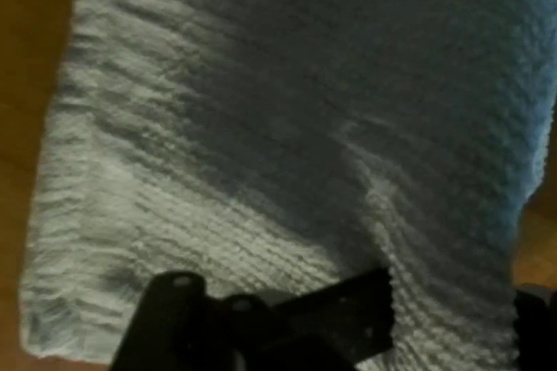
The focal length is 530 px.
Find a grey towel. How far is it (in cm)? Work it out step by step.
Pixel: (311, 72)
Opposite edges: (46, 129), (542, 160)
Apparent span = √((542 - 46)² + (160 - 129)²) = 497 px
True span ≈ 15.0 cm
Depth = focal length · true span / apparent span = 530 · 15.0 / 497 = 16.0 cm
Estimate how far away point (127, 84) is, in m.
0.165
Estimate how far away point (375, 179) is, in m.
0.153
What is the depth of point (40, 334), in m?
0.194
